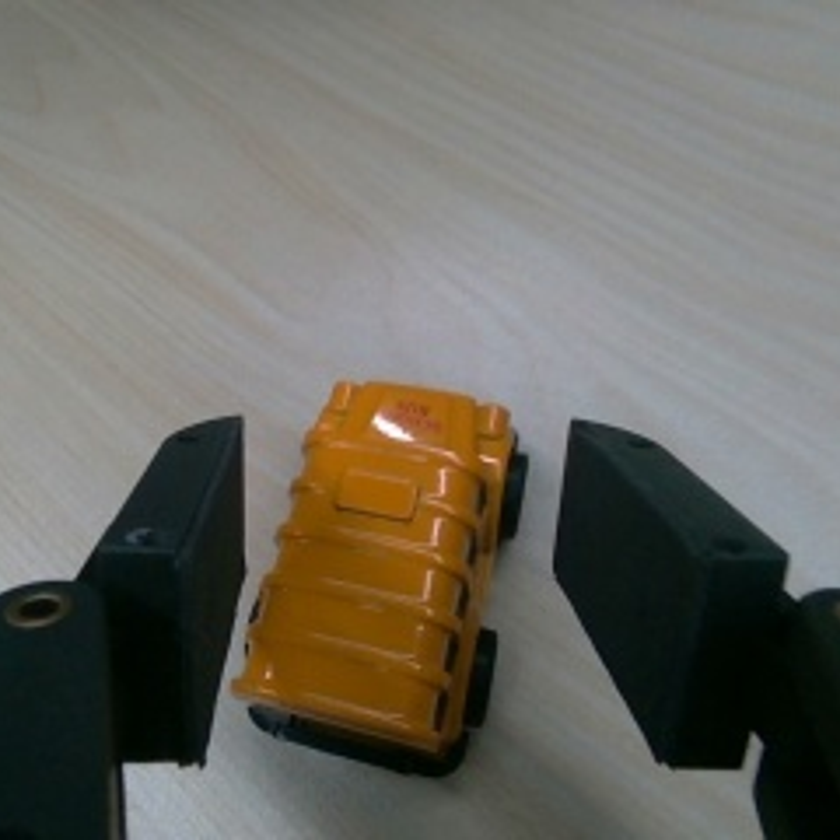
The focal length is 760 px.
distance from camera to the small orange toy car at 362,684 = 11.5 cm.
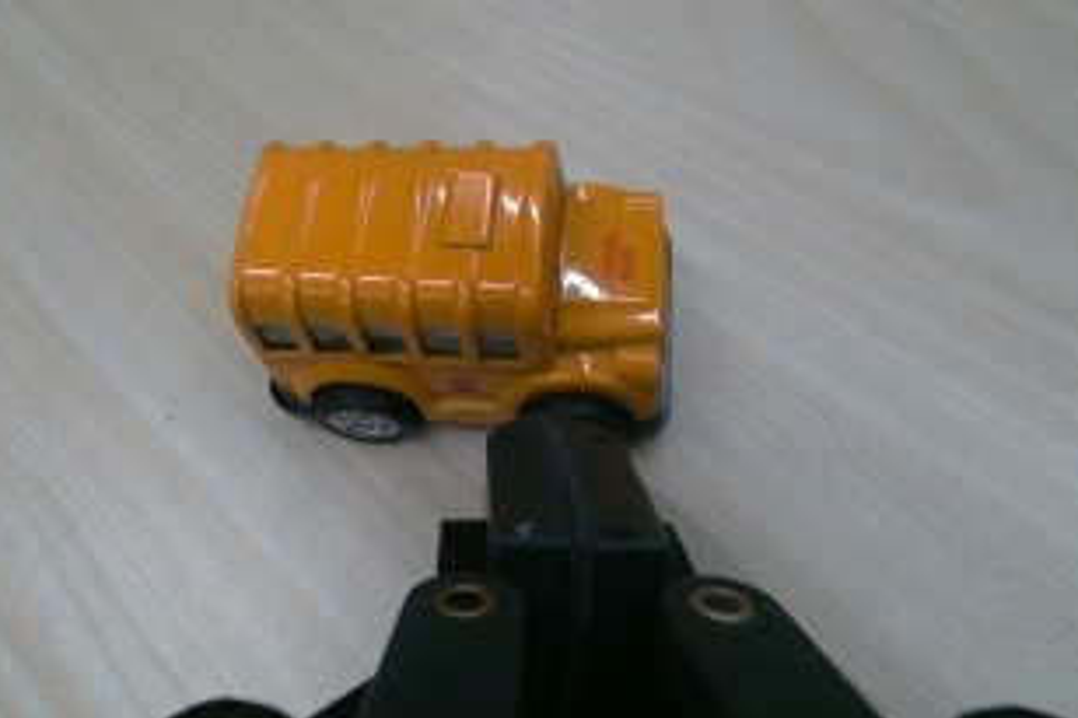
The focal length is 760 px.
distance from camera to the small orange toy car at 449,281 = 10.1 cm.
